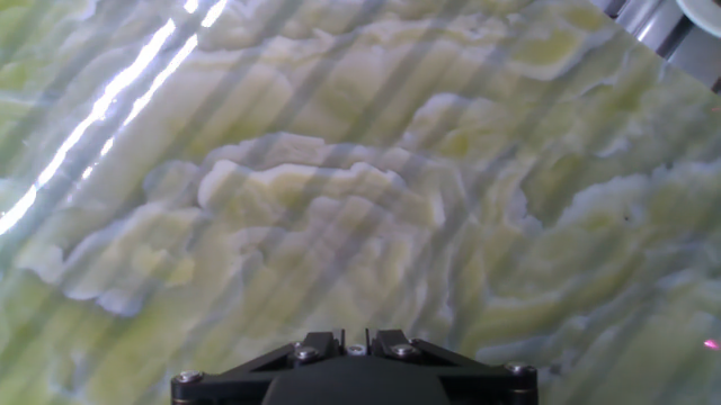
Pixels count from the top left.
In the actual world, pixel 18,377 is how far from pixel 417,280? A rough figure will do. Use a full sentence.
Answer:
Going straight from pixel 18,377 to pixel 417,280 covers 23 centimeters.
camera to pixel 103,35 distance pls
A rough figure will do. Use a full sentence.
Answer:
The photo places pixel 103,35 at a depth of 30 centimeters.
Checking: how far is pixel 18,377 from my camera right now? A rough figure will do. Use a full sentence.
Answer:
In camera coordinates, pixel 18,377 has a depth of 29 centimeters.
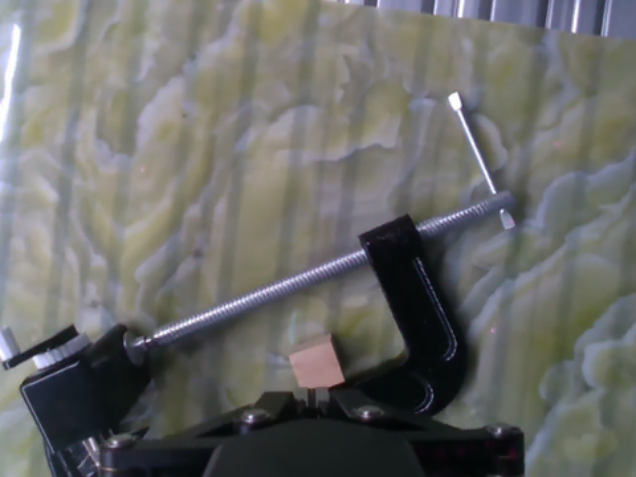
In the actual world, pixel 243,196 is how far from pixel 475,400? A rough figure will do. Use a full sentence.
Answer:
Going straight from pixel 243,196 to pixel 475,400 covers 21 centimeters.
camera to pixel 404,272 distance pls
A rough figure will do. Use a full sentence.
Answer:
The photo places pixel 404,272 at a depth of 39 centimeters.
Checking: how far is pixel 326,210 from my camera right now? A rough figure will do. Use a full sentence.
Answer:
In camera coordinates, pixel 326,210 has a depth of 40 centimeters.
